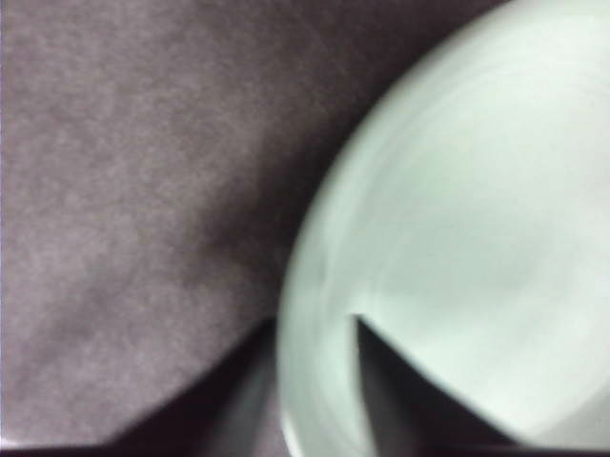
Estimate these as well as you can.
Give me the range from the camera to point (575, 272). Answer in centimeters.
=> 15.9 centimeters.
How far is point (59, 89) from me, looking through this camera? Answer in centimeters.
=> The depth is 10.1 centimeters.
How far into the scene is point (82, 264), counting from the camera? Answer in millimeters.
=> It's roughly 114 millimeters from the lens.
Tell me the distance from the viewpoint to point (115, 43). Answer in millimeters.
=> Approximately 102 millimeters.
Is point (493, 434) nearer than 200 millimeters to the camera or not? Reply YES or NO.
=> YES
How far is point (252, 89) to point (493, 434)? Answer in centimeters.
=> Roughly 9.4 centimeters.
